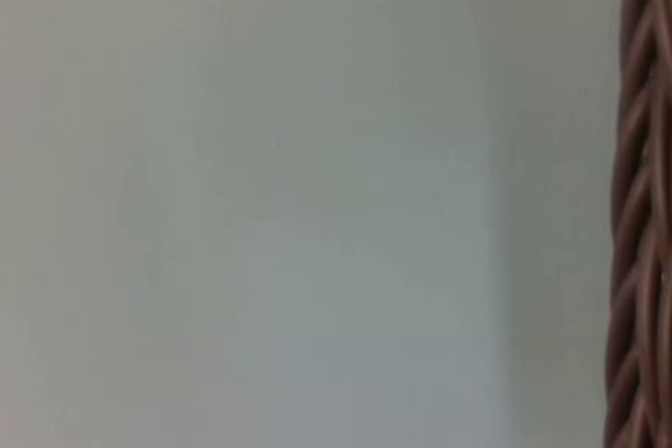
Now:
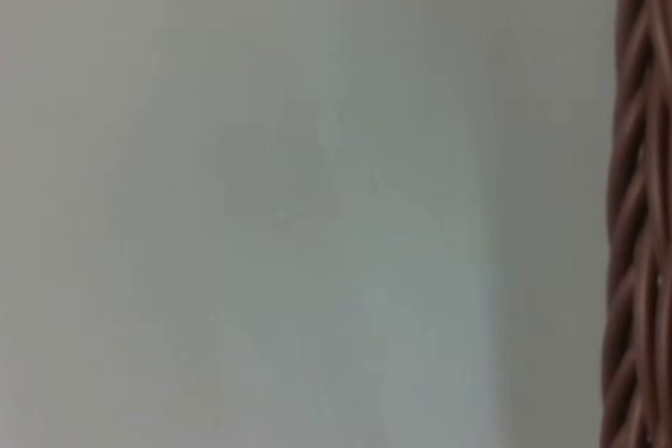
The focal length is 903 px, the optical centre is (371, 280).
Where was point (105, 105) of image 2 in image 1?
[93, 21]
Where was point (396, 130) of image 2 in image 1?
[369, 67]
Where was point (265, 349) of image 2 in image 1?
[233, 266]
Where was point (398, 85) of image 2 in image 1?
[373, 23]
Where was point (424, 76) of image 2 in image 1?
[399, 16]
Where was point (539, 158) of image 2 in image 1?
[505, 105]
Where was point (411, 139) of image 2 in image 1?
[383, 76]
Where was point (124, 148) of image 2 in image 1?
[109, 63]
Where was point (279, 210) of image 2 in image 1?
[254, 135]
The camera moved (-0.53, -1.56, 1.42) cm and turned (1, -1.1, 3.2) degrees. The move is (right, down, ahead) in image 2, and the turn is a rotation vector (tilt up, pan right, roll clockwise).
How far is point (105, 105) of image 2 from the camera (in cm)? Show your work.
In image 1: (93, 21)
Lens distortion: small
With the camera's turn undone = (93, 21) rotated by (-1, 1.1, -3.2) degrees = (100, 55)
Disparity in y = 55 - 105 = -50 px
Pixels from centre = 55 - 280 = -225 px
Depth = (focal length · move down - pixels from centre · move ahead) / disparity = (903 · (-1.56) - (-225) · 1.42) / (-50) = (-1408.68 - (-319.5)) / (-50) = -1089.18 / (-50) = 21.8 cm
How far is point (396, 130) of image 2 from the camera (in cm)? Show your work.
In image 1: (369, 67)
Lens distortion: small
With the camera's turn undone = (369, 67) rotated by (-1, 1.1, -3.2) degrees = (375, 84)
Disparity in y = 84 - 130 = -46 px
Pixels from centre = 84 - 280 = -196 px
Depth = (focal length · move down - pixels from centre · move ahead) / disparity = (903 · (-1.56) - (-196) · 1.42) / (-46) = (-1408.68 - (-278.32)) / (-46) = -1130.36 / (-46) = 24.6 cm
